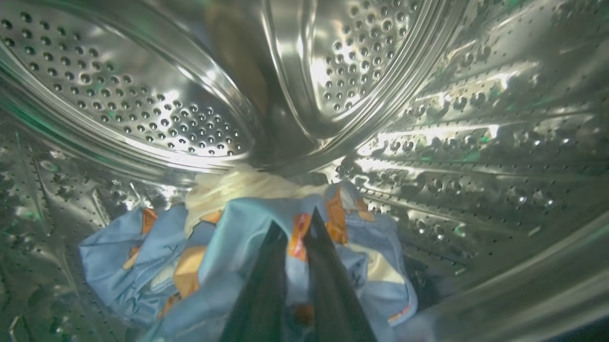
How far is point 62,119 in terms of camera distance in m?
0.272

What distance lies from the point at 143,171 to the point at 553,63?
0.438 m

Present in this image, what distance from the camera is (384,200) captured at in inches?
10.65

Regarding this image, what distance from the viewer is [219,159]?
34.8 centimetres

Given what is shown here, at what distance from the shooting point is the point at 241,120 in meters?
0.312

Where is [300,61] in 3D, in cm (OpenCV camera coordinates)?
(-0.2, -14.3, 27.6)

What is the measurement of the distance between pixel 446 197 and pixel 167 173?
347 mm

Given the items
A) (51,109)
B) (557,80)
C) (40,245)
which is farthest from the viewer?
(51,109)

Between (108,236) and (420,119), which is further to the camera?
(420,119)

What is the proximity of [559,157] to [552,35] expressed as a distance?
9.3cm

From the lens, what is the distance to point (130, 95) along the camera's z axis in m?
0.275

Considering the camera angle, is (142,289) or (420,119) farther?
(420,119)

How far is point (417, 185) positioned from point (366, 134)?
12.3 cm

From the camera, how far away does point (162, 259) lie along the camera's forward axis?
20.8 centimetres

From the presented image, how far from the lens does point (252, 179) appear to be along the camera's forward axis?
16.5cm

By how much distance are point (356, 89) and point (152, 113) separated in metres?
0.268

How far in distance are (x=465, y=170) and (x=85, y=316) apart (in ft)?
1.168

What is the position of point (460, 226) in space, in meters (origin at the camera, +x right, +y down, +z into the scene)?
(0.137, 0.038, 0.201)

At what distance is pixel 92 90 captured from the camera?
10.41 inches

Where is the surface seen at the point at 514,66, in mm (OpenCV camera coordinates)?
(178, -98, 188)

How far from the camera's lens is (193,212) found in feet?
0.550

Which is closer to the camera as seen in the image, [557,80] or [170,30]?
[557,80]

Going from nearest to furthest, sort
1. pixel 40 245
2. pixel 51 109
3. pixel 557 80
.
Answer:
pixel 557 80
pixel 40 245
pixel 51 109
